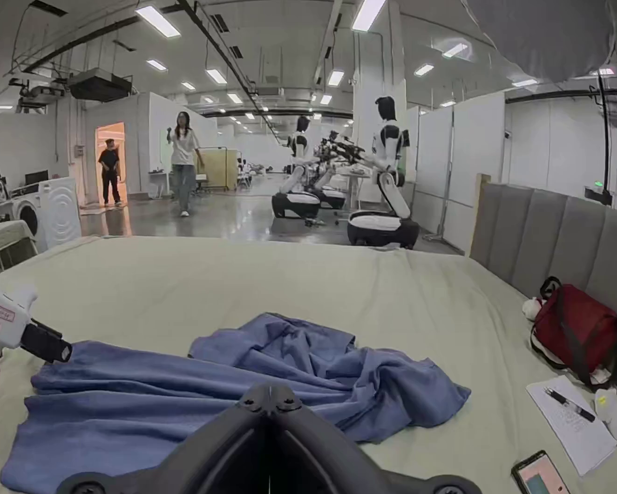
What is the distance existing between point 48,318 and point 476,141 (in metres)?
3.44

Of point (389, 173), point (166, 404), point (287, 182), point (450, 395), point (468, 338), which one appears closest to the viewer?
point (166, 404)

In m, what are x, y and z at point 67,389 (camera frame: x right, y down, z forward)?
(-0.348, 0.202, 0.233)

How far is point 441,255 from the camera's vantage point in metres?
1.08

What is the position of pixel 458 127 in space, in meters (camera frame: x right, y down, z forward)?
(1.855, -1.478, 2.741)

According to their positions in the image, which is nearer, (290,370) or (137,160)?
(290,370)

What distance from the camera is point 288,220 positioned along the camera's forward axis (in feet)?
12.79

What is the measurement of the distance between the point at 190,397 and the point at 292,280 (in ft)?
1.52

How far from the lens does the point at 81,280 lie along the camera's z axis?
23.42 inches

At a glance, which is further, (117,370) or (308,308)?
(308,308)

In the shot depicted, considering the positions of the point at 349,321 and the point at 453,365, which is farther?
the point at 349,321

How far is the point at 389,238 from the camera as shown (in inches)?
97.72

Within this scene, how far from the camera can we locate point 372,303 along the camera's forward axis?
2.026ft

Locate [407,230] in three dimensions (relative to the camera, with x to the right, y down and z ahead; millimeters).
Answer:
(965, -168, 2474)

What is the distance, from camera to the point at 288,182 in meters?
3.89

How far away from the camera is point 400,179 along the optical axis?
256.6 cm

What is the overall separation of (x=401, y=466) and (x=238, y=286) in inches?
21.32

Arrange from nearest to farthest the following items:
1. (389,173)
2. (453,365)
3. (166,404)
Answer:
(166,404), (453,365), (389,173)

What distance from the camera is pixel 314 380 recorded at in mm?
328

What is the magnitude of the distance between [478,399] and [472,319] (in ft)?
0.92

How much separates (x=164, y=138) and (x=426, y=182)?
6.69m

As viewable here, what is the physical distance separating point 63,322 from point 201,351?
14.22 inches

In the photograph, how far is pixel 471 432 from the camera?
0.26m
